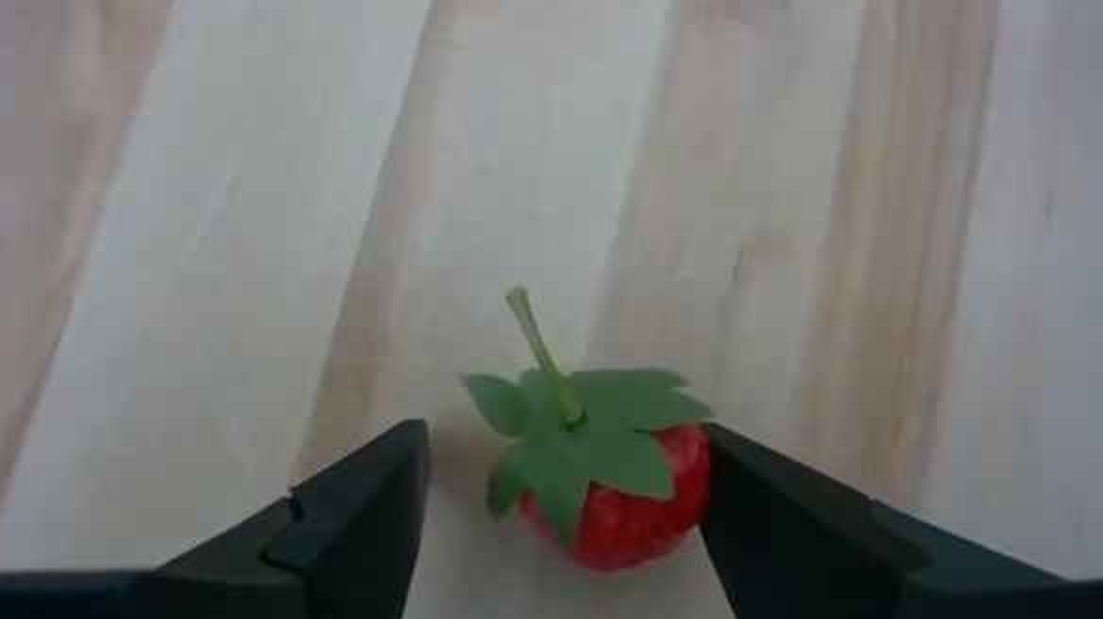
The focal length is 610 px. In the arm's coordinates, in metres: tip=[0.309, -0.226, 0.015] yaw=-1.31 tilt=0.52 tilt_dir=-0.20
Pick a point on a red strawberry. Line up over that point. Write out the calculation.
Red strawberry: at (616, 499)
Going straight down, the gripper lands at: (560, 448)
Gap right in the image ≈ 0.003 m
Gap up in the image ≈ -0.007 m
Image right, in the arm's axes = (cos(yaw), sin(yaw)) = (cos(-1.31), sin(-1.31)) = (0.258, -0.966)
Image up, in the arm's axes = (-sin(yaw), cos(yaw)) = (0.966, 0.258)
Move = gap right * image right + gap up * image up = 0.003 * (0.258, -0.966) + (-0.007) * (0.966, 0.258) = (-0.006, -0.005) m
New position = tip + move = (0.309, -0.226) + (-0.006, -0.005) = (0.303, -0.231) m
Distance to move = sqrt((-0.006)^2 + (-0.005)^2) = 0.008 m
Lined up already (within 0.02 m)? 0.008 < 0.02, so yes
